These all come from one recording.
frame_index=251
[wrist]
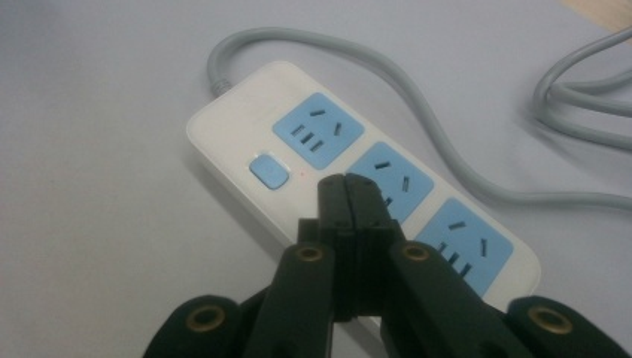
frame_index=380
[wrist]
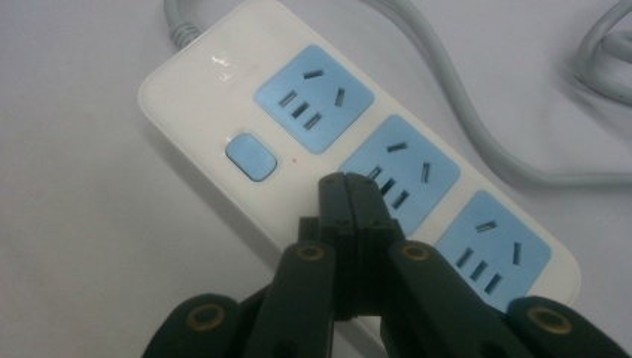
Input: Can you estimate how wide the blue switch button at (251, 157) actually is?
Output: 1.1 cm
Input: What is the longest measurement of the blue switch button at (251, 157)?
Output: 1.8 cm
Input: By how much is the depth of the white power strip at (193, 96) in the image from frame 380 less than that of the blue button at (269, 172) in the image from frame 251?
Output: 3.0 cm
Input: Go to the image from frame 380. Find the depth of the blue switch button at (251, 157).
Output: 11.3 cm
